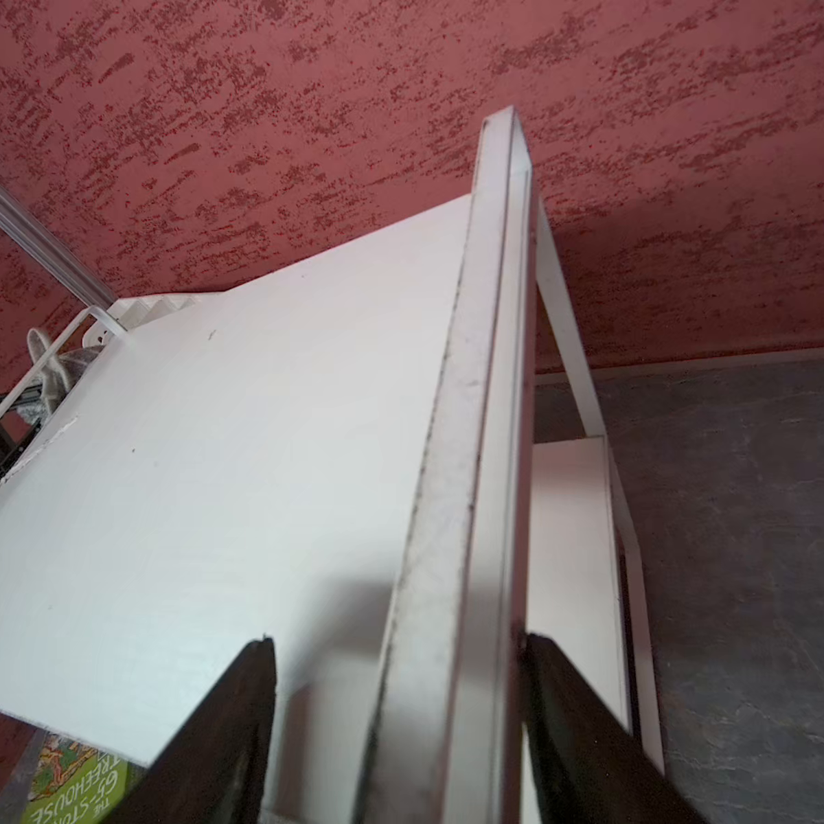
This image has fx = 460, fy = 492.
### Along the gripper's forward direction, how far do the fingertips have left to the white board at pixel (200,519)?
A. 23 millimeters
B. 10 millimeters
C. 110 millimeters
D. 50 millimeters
D.

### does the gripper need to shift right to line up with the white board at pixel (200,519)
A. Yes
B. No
B.

